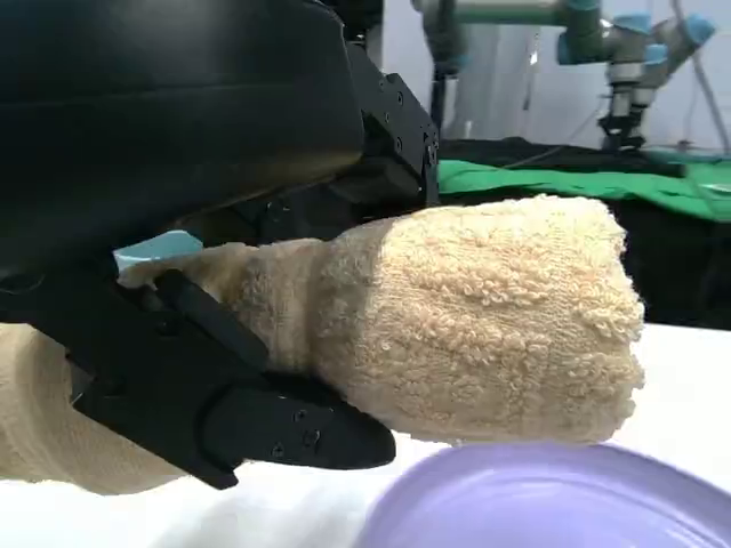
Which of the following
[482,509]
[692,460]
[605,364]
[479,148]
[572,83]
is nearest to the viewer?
[605,364]

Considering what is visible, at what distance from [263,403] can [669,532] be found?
0.22 meters

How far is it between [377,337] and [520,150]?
3.471 feet

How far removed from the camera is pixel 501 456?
0.797 ft

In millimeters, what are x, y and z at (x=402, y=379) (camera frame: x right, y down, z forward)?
(7, 23, 100)

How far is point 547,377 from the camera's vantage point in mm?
96

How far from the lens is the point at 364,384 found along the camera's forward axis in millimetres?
102

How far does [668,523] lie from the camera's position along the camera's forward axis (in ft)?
0.70

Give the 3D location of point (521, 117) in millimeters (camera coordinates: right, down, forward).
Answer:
(466, -496, 1393)

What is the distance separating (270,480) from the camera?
24.7cm

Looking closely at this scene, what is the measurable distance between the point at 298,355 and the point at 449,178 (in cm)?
68.4

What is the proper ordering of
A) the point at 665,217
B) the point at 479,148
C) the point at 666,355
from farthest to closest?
the point at 479,148
the point at 665,217
the point at 666,355

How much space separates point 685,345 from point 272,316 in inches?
17.50

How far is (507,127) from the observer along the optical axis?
141.4 centimetres

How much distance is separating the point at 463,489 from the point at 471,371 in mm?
161

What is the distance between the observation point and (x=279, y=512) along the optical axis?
226 millimetres

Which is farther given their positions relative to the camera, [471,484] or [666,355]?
[666,355]

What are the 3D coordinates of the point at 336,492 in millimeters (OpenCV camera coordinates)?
(-19, 117, 241)

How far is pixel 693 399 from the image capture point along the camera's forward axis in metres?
0.33

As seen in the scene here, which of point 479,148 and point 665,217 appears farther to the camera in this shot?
point 479,148

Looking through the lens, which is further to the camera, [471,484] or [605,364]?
[471,484]

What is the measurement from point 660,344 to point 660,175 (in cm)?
67.5

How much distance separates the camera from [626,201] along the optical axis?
2.197ft
